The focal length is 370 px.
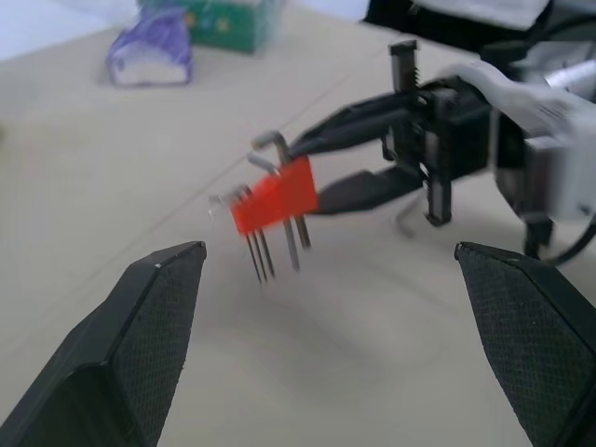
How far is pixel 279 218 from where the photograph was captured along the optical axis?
181 millimetres

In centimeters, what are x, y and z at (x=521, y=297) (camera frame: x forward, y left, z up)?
(7.3, -4.6, -1.4)

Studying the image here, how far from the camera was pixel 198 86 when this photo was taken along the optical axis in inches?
18.76

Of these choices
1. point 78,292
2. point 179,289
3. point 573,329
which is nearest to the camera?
point 573,329

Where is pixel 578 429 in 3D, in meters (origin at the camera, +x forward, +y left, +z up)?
(0.059, -0.047, -0.033)

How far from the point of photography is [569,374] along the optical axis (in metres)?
0.061

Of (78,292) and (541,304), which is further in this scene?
(78,292)

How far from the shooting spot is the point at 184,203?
1.055ft

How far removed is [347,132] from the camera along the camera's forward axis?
0.184m

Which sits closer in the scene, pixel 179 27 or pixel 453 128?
pixel 453 128

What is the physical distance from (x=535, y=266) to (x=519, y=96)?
11.7 cm

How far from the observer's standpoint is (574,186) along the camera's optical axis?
0.477ft

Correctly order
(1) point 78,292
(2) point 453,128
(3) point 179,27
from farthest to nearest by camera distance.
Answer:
(3) point 179,27, (1) point 78,292, (2) point 453,128

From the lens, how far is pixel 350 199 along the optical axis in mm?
197

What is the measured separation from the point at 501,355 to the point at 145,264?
0.079m

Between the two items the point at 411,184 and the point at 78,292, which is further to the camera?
the point at 78,292

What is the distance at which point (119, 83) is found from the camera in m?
0.462

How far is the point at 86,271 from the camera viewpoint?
0.870 ft

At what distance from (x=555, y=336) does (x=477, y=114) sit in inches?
5.34

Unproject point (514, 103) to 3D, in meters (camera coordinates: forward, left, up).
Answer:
(0.158, -0.096, 0.053)

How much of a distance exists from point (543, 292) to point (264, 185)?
0.419 ft

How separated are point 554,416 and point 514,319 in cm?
1.8
